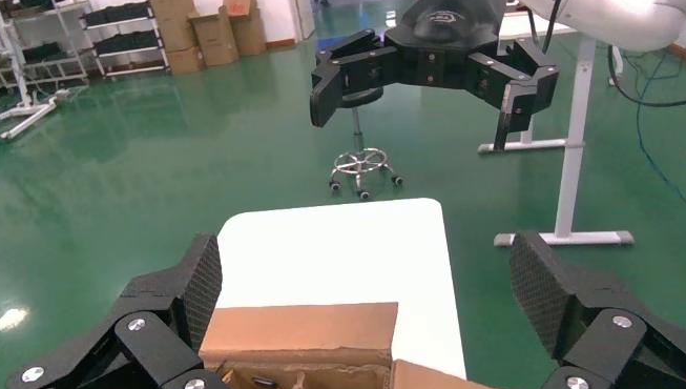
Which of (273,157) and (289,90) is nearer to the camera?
(273,157)

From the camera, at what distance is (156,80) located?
14.274 feet

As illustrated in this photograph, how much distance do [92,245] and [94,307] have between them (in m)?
0.467

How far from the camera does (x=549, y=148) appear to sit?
258.3 centimetres

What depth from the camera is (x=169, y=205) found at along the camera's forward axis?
2569 mm

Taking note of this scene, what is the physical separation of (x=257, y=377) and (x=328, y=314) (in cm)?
10.3

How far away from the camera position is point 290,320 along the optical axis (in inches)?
19.74

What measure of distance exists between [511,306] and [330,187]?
1.215 metres

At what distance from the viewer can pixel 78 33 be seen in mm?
4182

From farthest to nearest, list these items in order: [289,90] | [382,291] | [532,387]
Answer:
[289,90] > [532,387] > [382,291]

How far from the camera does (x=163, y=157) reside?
10.094ft

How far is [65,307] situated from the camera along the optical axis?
1.963 metres

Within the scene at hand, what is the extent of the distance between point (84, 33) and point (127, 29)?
1.272ft

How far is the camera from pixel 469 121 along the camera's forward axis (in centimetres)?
296.8

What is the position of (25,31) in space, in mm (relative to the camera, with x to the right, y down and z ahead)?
(-2854, -1469, 4111)

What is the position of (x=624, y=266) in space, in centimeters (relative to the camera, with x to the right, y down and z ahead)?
(106.5, 27.3, 172.3)

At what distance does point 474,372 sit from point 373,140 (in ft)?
5.566

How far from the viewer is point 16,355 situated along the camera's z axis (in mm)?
1757

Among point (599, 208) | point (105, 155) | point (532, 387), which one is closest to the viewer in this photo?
point (532, 387)

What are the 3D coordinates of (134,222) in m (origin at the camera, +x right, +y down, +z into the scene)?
(-1.133, 0.152, 2.459)

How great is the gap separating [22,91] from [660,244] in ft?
15.572

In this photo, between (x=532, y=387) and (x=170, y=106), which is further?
(x=170, y=106)

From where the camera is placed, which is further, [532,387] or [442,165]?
[442,165]
